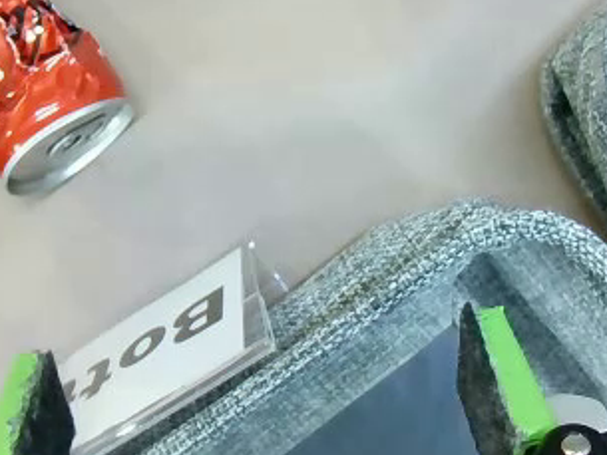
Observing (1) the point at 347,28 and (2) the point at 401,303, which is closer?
(2) the point at 401,303

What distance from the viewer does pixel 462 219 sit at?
18.1 cm

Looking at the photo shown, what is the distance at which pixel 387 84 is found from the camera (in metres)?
0.249

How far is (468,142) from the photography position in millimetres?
248

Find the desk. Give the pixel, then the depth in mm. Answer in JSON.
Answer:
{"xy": [387, 26], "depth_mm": 249}

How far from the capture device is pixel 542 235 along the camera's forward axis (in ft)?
0.559

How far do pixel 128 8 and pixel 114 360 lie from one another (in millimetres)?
128

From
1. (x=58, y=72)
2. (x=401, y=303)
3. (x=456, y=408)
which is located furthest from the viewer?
(x=456, y=408)

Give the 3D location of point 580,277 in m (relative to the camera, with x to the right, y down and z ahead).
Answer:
(0.070, 0.014, 0.175)

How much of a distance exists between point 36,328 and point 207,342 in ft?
0.326

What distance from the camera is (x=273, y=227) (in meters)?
0.251

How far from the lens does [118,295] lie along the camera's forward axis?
254mm

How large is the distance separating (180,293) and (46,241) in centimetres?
5.7

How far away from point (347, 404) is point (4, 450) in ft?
0.506

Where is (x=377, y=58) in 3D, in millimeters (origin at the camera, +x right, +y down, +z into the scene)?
(27, -59, 249)

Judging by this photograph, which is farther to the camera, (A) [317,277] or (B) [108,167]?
(B) [108,167]

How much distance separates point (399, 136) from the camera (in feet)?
0.816

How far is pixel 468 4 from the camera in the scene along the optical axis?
0.247 meters

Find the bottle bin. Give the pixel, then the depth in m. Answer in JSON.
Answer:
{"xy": [387, 287], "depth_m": 0.175}
